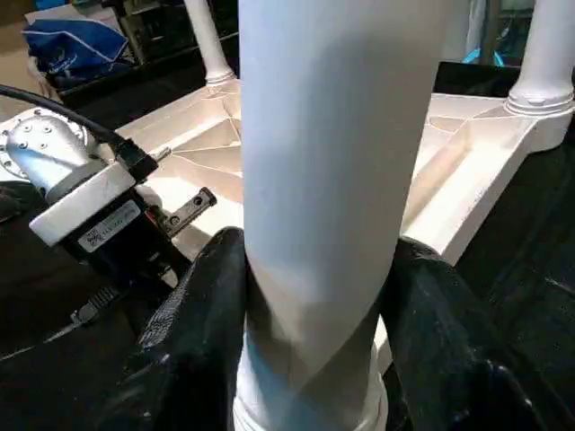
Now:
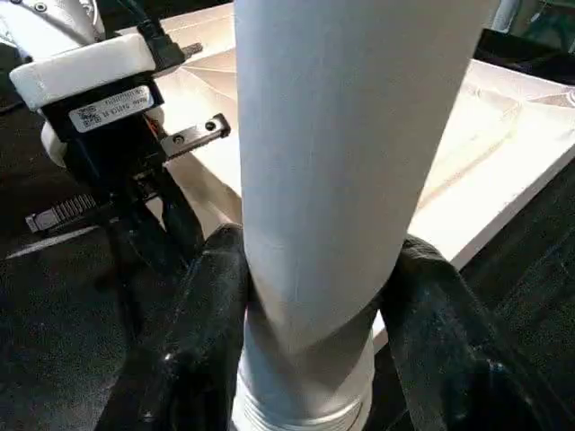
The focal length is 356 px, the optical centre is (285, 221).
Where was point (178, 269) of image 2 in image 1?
hidden
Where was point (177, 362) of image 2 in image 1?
on the gripper
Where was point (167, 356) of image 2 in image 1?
on the gripper
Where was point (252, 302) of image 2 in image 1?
on the gripper
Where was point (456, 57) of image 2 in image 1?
on the gripper
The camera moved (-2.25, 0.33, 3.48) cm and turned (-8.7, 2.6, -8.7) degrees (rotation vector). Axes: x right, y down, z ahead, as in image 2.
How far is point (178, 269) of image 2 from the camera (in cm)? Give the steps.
Same point in image 1: hidden, so can't triangulate
Depth ≈ 22.6 cm
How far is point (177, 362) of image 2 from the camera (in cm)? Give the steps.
Same point in image 1: it moves with the camera, so can't triangulate
Depth ≈ 4.8 cm
